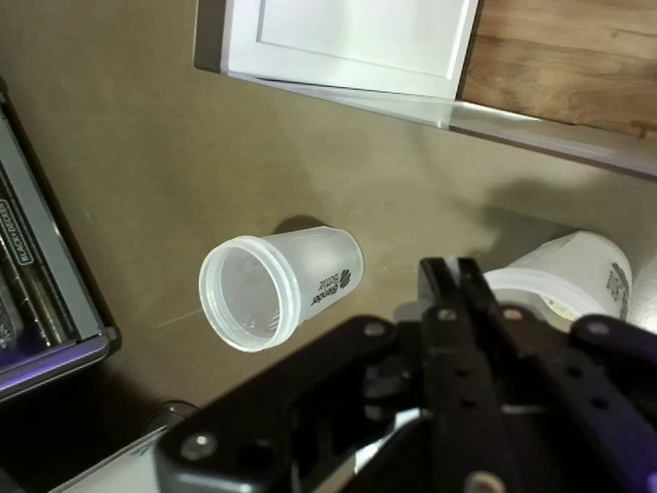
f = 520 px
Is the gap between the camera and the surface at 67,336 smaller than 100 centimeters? yes
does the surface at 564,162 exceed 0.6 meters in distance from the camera no
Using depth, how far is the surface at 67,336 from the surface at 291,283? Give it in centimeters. approx. 44.4 centimeters
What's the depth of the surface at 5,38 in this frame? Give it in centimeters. approx. 75.3 centimeters
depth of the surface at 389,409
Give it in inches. approx. 4.8 inches
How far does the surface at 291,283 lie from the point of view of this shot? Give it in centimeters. approx. 38.2 centimeters
